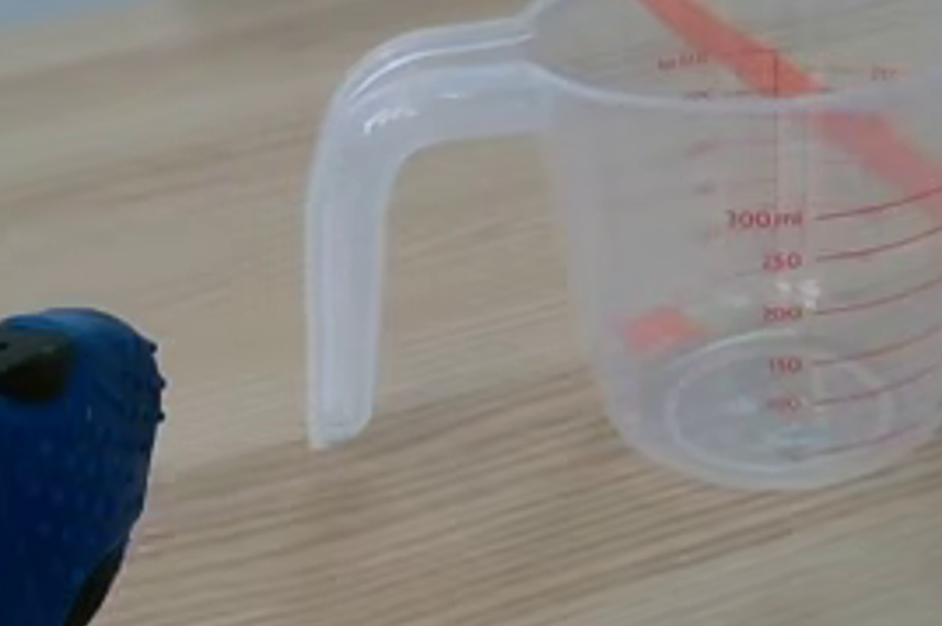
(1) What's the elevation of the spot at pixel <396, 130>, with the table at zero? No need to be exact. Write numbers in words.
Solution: seventy-four millimetres
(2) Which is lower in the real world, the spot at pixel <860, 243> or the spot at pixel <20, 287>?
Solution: the spot at pixel <20, 287>
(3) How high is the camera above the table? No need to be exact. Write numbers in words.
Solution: one hundred sixty-three millimetres
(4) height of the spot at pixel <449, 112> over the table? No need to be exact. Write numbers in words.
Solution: seventy-six millimetres
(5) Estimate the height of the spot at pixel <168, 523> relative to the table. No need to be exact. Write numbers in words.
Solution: zero millimetres
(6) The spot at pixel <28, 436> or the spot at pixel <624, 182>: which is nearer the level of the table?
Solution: the spot at pixel <624, 182>
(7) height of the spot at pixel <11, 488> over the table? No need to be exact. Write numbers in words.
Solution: one hundred eleven millimetres
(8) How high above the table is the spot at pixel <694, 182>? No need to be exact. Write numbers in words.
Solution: seventy-one millimetres
